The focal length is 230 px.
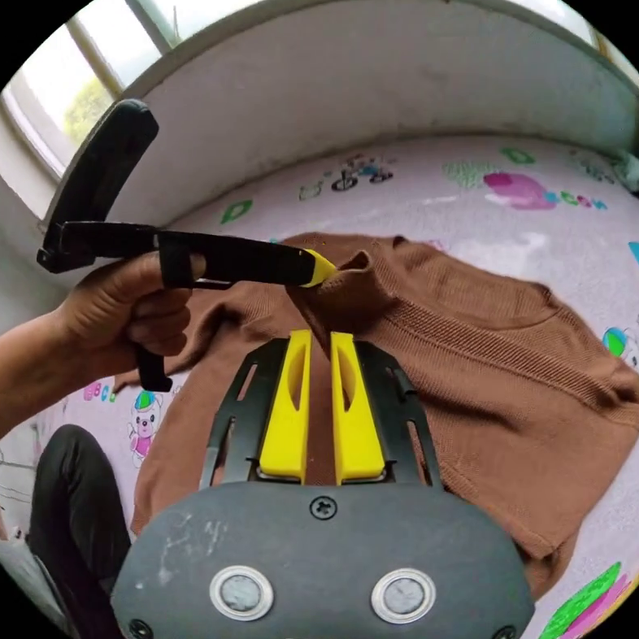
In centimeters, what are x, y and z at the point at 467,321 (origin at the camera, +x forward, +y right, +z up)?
(21.6, 16.1, -0.1)

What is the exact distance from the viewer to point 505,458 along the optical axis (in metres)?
0.142

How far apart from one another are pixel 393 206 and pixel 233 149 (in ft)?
1.687

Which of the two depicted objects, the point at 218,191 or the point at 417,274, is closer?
the point at 417,274

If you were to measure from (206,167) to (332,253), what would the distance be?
0.583m

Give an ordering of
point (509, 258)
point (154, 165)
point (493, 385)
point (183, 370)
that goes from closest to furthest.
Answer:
point (493, 385), point (509, 258), point (183, 370), point (154, 165)

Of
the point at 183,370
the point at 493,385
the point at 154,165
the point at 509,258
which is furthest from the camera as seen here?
the point at 154,165

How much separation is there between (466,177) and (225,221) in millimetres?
572

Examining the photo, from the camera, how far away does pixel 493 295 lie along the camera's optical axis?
8.72 inches

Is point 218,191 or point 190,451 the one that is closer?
point 190,451

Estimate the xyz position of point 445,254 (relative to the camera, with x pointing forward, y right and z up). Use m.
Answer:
(0.274, 0.170, 0.089)

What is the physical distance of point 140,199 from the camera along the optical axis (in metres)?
0.627

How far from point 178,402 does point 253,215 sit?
0.430m

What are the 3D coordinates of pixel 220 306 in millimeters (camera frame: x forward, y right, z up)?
(310, -142, 20)

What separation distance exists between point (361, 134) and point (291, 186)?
0.256m

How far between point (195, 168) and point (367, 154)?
522 millimetres

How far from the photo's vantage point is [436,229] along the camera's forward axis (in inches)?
11.94

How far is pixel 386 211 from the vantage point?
1.170ft

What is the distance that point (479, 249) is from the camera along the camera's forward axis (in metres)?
0.262

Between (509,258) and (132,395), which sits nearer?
(509,258)

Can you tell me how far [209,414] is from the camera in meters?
0.271

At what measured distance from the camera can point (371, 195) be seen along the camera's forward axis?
1.289 ft

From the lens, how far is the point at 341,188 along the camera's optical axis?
43.9 cm
